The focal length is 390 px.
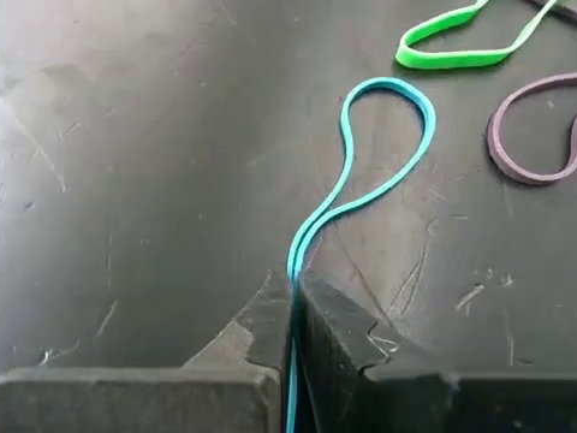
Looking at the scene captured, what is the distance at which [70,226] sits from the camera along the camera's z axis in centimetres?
11.4

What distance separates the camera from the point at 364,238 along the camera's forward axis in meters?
0.116

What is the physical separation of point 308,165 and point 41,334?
0.092 metres

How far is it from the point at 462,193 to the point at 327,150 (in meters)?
0.042

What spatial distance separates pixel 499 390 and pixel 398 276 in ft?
0.258

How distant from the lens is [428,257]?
0.377 feet

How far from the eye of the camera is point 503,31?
0.462 feet

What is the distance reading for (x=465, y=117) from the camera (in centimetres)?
13.0

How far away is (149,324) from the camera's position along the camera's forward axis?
0.106 metres

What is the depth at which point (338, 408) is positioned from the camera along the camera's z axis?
68mm

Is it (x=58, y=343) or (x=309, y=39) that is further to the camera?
(x=309, y=39)

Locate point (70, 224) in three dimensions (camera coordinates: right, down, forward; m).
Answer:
(-0.067, 0.002, 0.114)

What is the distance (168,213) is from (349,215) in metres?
0.054

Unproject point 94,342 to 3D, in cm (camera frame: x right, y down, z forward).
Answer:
(-5.4, 3.5, 10.4)

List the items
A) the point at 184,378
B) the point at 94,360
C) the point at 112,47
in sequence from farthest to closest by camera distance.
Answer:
the point at 112,47, the point at 94,360, the point at 184,378

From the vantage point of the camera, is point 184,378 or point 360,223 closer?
point 184,378

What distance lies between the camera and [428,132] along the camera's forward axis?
0.417 ft
